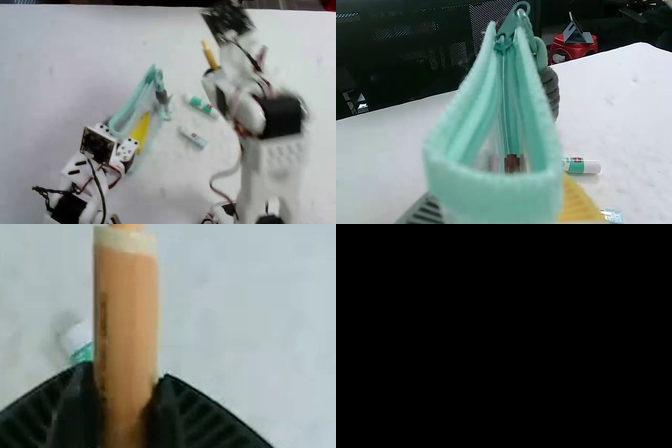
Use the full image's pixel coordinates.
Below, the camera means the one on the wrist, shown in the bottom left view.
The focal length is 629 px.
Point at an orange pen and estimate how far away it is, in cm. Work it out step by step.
Pixel: (123, 370)
Opposite edges: (98, 389), (153, 389)
Size in the image = 153 - 98 = 55 px
True size ~ 1.2 cm
Depth = focal length * true size / size in the image = 629 * 1.2 / 55 = 13.7 cm
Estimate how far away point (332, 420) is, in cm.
43.2
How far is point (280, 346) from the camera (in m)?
0.44
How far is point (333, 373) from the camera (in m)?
0.45
